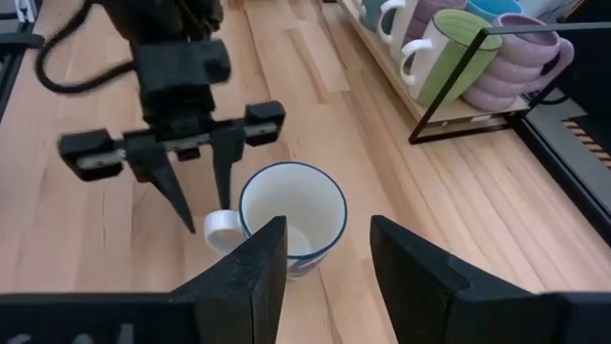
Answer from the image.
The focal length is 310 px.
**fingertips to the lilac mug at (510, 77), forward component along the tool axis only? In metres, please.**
About 0.319 m

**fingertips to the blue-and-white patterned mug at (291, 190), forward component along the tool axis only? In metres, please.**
About 0.156 m

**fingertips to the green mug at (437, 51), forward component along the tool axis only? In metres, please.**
About 0.298 m

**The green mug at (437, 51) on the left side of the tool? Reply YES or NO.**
NO

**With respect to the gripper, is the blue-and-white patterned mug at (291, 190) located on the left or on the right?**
Left

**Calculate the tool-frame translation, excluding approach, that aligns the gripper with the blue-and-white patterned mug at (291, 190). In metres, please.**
Left: 0.022 m and down: 0.056 m

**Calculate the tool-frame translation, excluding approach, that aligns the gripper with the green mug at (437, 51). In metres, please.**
Right: 0.149 m and up: 0.063 m

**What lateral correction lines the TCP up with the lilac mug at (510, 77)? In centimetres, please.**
Right: 25.7 cm

